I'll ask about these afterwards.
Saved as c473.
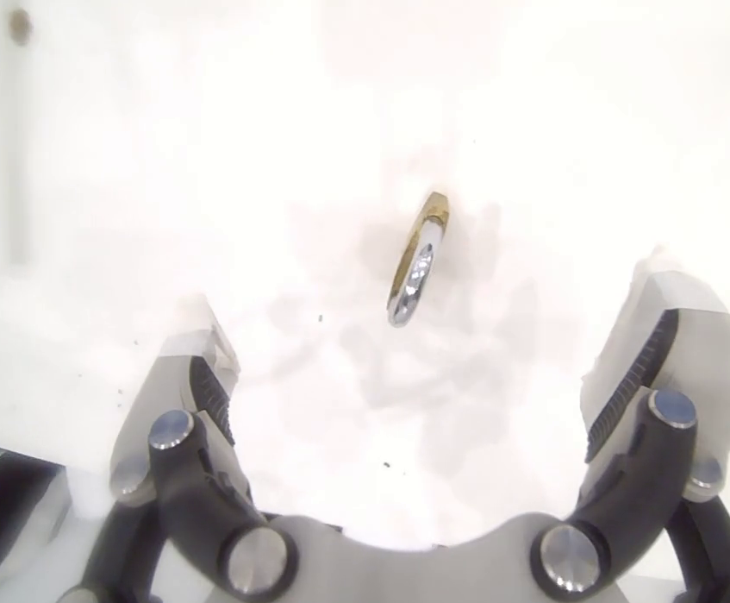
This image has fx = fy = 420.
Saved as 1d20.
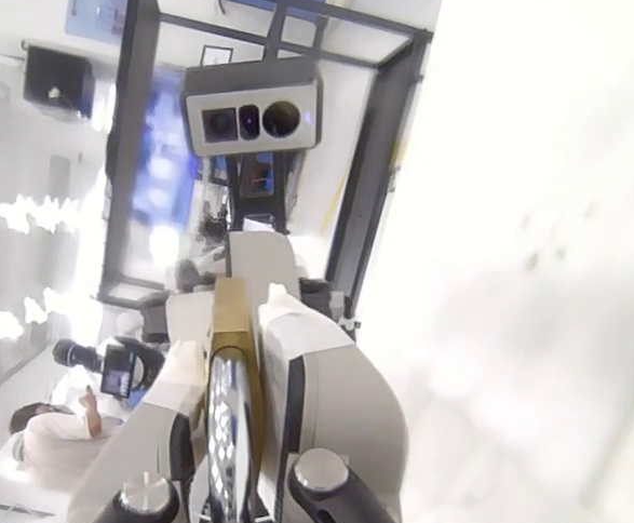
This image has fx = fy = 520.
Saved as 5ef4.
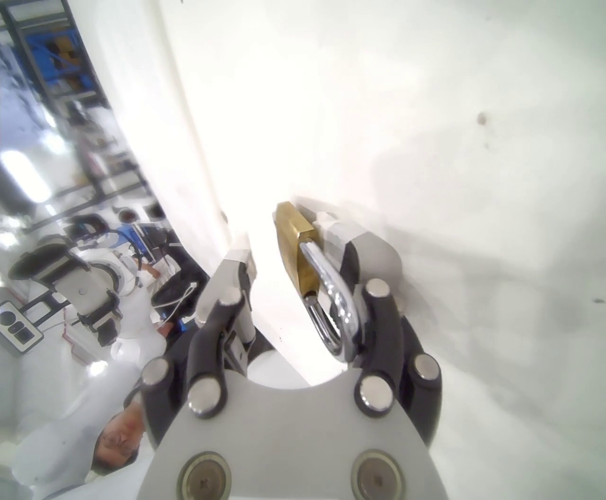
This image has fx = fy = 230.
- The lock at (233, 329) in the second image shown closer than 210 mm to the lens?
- Yes
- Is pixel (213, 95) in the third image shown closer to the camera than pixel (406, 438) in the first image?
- Yes
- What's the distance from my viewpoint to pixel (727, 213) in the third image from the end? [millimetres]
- 153 mm
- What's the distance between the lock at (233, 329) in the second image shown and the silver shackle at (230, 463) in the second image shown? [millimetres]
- 30 mm
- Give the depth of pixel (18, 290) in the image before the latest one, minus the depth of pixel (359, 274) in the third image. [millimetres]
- 5487 mm
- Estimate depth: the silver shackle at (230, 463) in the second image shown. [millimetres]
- 108 mm
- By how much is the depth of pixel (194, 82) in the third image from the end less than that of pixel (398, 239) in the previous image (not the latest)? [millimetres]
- 424 mm
